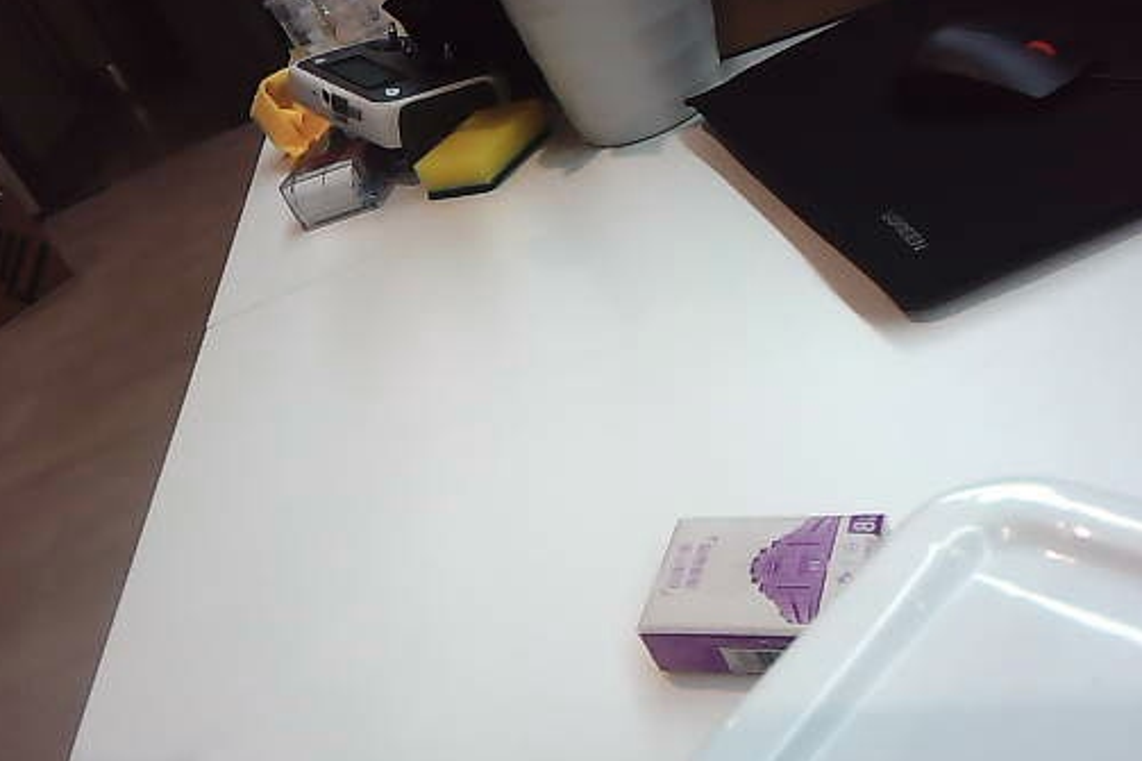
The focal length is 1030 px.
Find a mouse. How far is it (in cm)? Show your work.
Pixel: (1031, 67)
Edges: (924, 40), (1075, 76)
Size in pixels = sqrt((1075 - 924)^2 + (76 - 40)^2) = 155 px
Physical size: about 8.5 cm
Depth = focal length * physical size / size in pixels = 1030 * 8.5 / 155 = 56.5 cm
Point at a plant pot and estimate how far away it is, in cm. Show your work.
Pixel: (618, 28)
Edges: (542, 72), (709, 5)
Size in pixels = sqrt((709 - 542)^2 + (72 - 5)^2) = 180 px
Physical size: about 12.8 cm
Depth = focal length * physical size / size in pixels = 1030 * 12.8 / 180 = 73.2 cm
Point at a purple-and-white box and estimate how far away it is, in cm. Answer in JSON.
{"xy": [739, 589], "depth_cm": 33.7}
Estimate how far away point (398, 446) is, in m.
0.551
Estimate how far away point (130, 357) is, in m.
3.088
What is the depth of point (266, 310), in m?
0.785
